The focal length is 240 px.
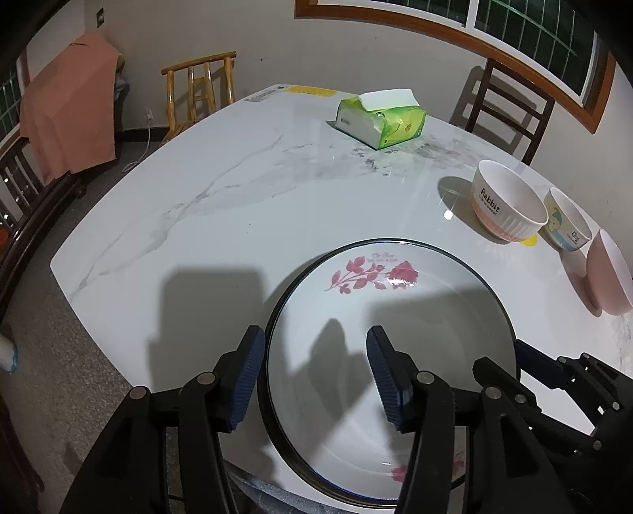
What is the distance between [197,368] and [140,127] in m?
2.365

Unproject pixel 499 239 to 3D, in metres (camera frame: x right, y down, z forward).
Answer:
(0.233, -0.037, 0.243)

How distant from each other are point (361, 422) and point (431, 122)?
1.906 ft

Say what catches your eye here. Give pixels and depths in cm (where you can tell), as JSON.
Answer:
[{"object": "dark-rimmed plate", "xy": [273, 316], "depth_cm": 13.9}, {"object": "marble bench", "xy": [237, 206], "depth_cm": 24.9}, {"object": "rose plate", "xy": [396, 336]}]

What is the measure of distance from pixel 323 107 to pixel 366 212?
33.1 centimetres

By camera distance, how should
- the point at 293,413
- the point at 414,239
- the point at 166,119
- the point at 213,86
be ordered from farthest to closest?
1. the point at 166,119
2. the point at 213,86
3. the point at 414,239
4. the point at 293,413

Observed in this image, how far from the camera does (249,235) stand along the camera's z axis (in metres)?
0.227

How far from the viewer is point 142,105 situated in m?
1.265

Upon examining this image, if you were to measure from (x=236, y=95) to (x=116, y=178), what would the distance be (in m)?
1.103

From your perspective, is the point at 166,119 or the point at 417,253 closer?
the point at 417,253

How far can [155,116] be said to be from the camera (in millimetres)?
1348

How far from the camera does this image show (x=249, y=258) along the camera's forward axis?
21.2cm

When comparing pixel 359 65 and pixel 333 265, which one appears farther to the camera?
pixel 359 65

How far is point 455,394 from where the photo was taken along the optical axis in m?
0.070

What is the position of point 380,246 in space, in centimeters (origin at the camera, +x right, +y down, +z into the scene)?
(4.7, -1.6, 17.2)

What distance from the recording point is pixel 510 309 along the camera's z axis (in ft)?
0.623

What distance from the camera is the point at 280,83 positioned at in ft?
3.172

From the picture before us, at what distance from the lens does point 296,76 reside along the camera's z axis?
915 millimetres
